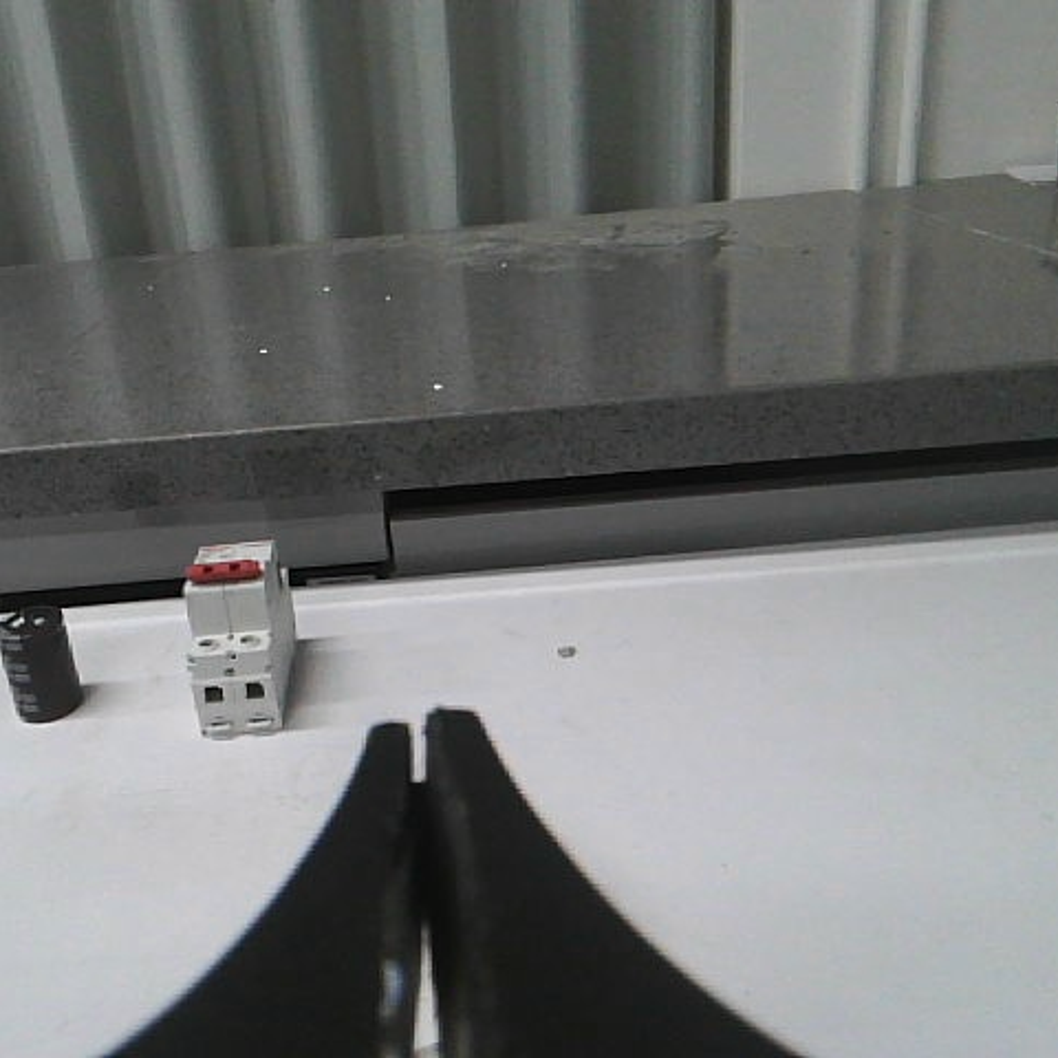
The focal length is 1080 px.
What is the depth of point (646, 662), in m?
0.499
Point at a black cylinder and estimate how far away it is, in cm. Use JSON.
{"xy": [31, 638], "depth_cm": 48.4}
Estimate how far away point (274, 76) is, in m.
1.024
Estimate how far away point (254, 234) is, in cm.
110.0
